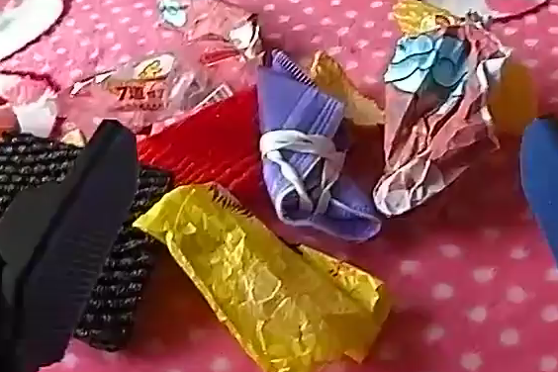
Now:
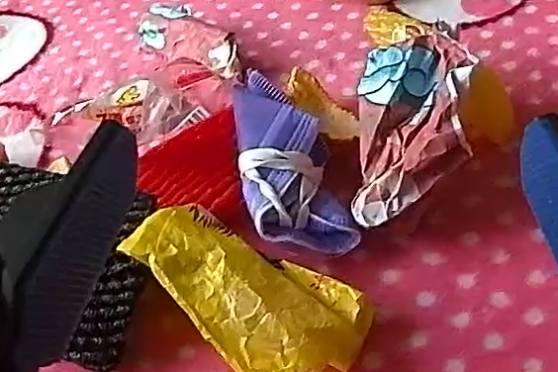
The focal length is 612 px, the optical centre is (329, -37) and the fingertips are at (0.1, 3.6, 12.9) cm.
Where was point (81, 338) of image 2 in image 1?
[90, 315]
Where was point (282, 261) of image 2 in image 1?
[301, 246]
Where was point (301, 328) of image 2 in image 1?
[320, 314]
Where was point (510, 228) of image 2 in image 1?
[530, 223]
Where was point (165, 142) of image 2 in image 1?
[185, 120]
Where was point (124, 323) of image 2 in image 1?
[135, 301]
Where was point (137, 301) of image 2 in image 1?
[149, 279]
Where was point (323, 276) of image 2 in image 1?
[342, 263]
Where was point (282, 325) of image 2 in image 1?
[301, 311]
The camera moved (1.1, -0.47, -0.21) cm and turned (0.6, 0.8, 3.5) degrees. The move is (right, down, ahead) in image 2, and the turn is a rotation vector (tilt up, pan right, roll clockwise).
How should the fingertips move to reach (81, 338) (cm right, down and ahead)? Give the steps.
Same point in image 1: (90, 315)
Lens distortion: too large to triangulate
Estimated depth ≈ 18.9 cm
Right of the camera ≈ -9.6 cm
Down from the camera ≈ 14.5 cm
Offset = (right, down, depth) - fingertips = (-9.6, 14.5, 18.9) - (0.1, 3.6, 12.9) = (-9.7, 10.9, 6.0) cm
Would closing now pinch that exact spot? no
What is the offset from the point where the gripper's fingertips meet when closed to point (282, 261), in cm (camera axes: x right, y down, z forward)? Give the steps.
Same point in image 1: (301, 246)
Lens distortion: too large to triangulate
Estimated depth ≈ 21.8 cm
Right of the camera ≈ -1.8 cm
Down from the camera ≈ 11.7 cm
Offset = (right, down, depth) - fingertips = (-1.8, 11.7, 21.8) - (0.1, 3.6, 12.9) = (-1.9, 8.1, 8.9) cm
Would closing now pinch that exact spot? no
